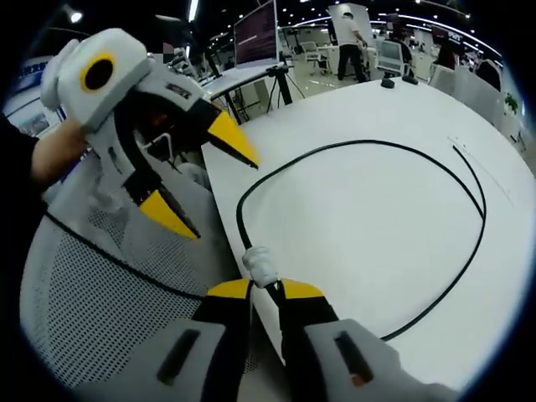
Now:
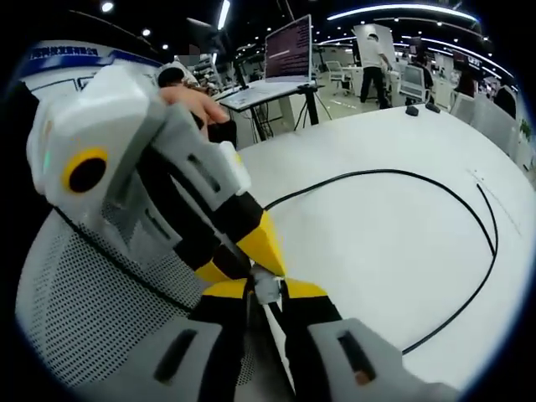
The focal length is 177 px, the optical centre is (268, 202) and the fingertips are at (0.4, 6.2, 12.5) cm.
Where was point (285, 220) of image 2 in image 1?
[264, 201]
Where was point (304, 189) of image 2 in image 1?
[281, 167]
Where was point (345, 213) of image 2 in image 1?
[323, 185]
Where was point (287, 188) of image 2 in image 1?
[265, 169]
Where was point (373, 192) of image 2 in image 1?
[352, 162]
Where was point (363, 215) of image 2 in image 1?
[343, 186]
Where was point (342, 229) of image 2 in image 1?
[321, 201]
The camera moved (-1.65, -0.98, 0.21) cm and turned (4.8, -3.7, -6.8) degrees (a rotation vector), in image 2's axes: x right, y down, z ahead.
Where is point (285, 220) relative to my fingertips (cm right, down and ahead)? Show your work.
In image 1: (264, 201)
Lens distortion: small
Corrected for the turn = (264, 201) rotated by (-4.8, 3.7, 6.8) degrees = (275, 216)
Parallax in x = 275 - 285 = -10 px
Pixels from centre = 275 - 268 = 7 px
Depth = (focal length * move right - pixels from centre * move ahead) / parallax = (177 * (-1.65) - 7 * 0.21) / (-10) = (-292.05 - 1.47) / (-10) = -293.52 / (-10) = 29.4 cm
Right of the camera = (x - centre x) * depth / focal length = (285 - 268) * 29.4 / 177 = 2.8 cm
Down from the camera = (y - centre y) * depth / focal length = (220 - 202) * 29.4 / 177 = 3.0 cm
Offset = (right, down, depth) - fingertips = (2.8, 3.0, 29.4) - (0.4, 6.2, 12.5) = (2.4, -3.2, 16.9) cm
If I closed now, would that point be between the fingertips? no
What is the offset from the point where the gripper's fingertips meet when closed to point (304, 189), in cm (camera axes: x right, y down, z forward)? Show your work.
In image 1: (281, 167)
Lens distortion: small
Corrected for the turn = (281, 167) rotated by (-4.8, 3.7, 6.8) degrees = (295, 184)
Parallax in x = 295 - 304 = -9 px, too small to triangulate
Estimated depth: about 32.6 cm
Right of the camera: about 6.8 cm
Down from the camera: about -2.5 cm
Offset = (right, down, depth) - fingertips = (6.8, -2.5, 32.6) - (0.4, 6.2, 12.5) = (6.4, -8.7, 20.1) cm
If I closed now, would that point be between the fingertips? no
